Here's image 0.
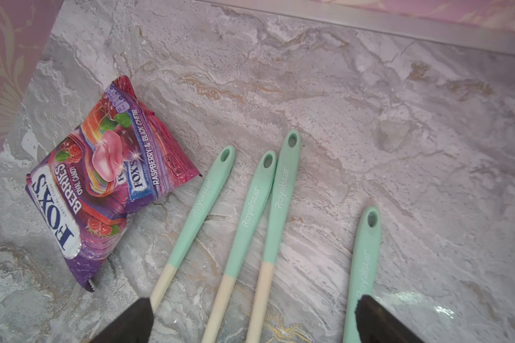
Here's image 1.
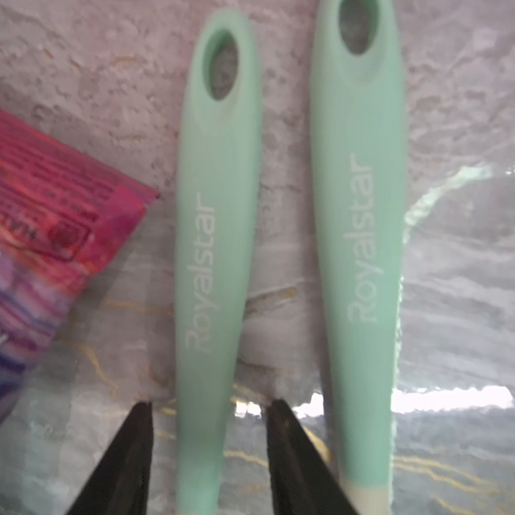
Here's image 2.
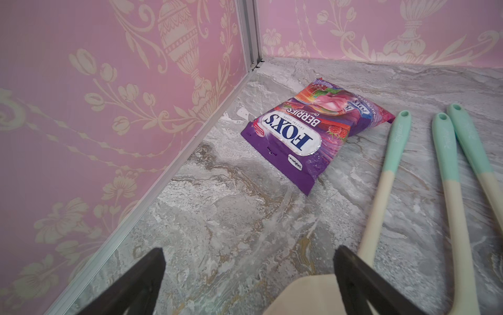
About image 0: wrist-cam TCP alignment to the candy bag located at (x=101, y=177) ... Left 135 mm and up 10 mm
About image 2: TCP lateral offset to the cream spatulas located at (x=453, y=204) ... Right 198 mm
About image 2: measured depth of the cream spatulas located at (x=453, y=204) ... 170 mm
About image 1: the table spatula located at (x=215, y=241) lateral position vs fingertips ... Right 1 mm
